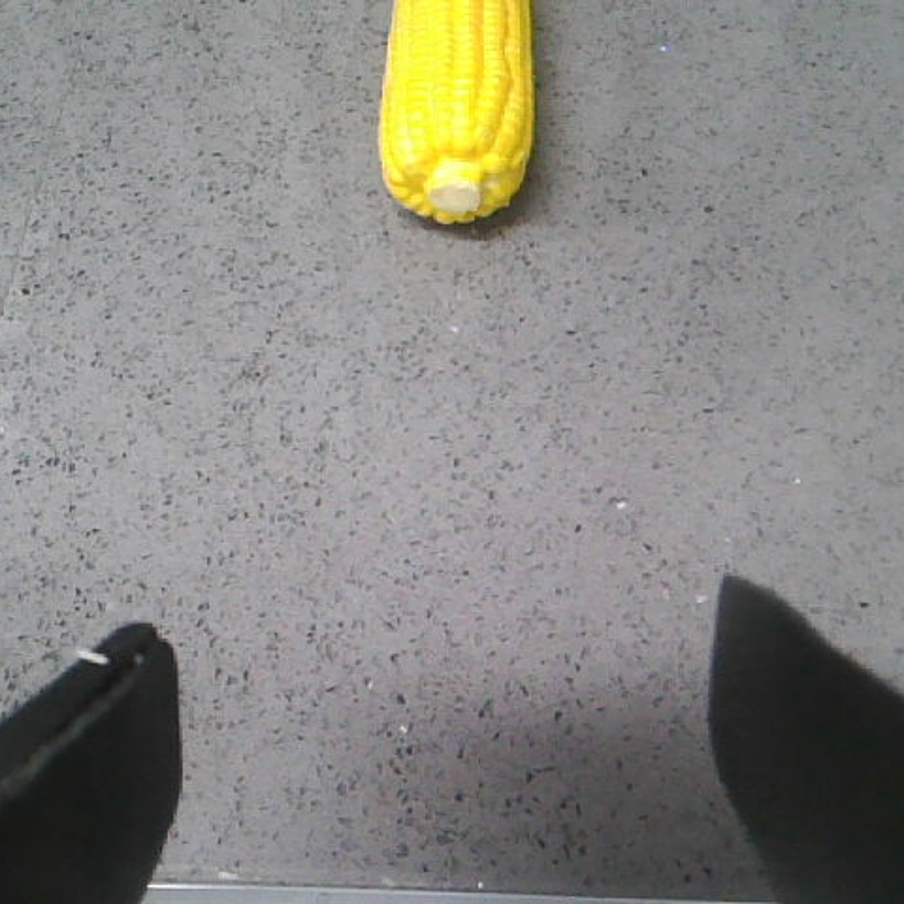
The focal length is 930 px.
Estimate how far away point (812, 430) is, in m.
0.28
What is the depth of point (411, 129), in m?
0.29
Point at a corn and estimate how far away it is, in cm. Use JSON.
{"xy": [458, 102], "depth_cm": 29.1}
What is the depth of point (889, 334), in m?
0.30
